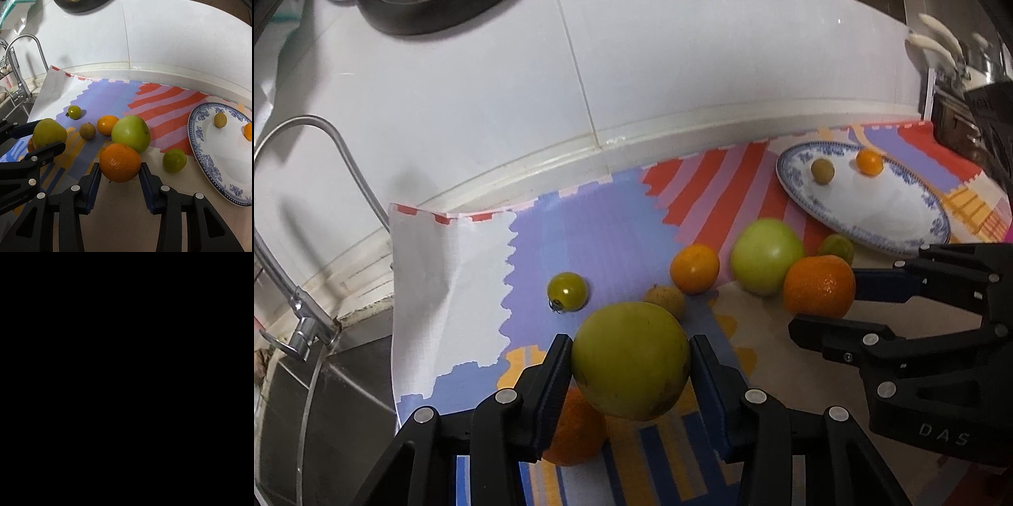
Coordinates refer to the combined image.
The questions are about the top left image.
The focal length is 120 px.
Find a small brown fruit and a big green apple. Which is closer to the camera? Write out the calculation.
Small brown fruit: at (220, 120), depth ≈ 15.5 cm
Big green apple: at (131, 133), depth ≈ 12.5 cm
Depths: 12.5 < 15.5
Closer: big green apple
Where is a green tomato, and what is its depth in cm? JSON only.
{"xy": [74, 112], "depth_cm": 21.4}
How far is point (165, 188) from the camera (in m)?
0.07
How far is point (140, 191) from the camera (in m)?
0.12
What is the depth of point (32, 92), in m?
0.45
